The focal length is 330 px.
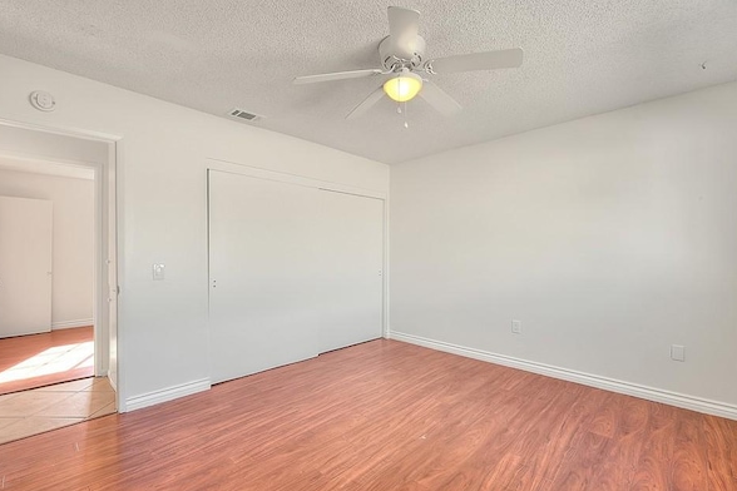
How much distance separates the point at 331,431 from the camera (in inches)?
87.7

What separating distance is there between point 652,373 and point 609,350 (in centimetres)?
32

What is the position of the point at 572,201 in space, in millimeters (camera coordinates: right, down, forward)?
(1935, -423, 3153)

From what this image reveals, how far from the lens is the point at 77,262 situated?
5345 millimetres

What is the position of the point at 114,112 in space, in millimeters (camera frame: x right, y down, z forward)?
(-1902, -999, 2459)

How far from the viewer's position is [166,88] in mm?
2495

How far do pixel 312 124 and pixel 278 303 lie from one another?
1.86 meters

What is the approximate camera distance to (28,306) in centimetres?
477

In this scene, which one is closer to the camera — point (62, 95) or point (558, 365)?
point (62, 95)

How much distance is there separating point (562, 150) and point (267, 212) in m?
2.97

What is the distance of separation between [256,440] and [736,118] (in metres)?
4.07

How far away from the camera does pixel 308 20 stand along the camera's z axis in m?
1.78

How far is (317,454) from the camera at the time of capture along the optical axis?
198 centimetres

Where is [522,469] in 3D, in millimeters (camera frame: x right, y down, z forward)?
(865, 1263, 1853)

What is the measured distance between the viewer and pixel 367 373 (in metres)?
3.28

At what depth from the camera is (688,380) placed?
8.46 ft

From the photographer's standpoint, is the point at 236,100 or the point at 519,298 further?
the point at 519,298

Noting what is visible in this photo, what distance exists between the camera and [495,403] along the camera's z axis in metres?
2.65

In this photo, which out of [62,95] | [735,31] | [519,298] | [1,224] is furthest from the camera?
[1,224]

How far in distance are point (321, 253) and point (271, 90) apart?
1.90m

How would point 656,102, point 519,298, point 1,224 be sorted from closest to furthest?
point 656,102, point 519,298, point 1,224

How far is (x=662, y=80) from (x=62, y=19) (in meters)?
3.82

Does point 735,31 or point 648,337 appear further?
point 648,337
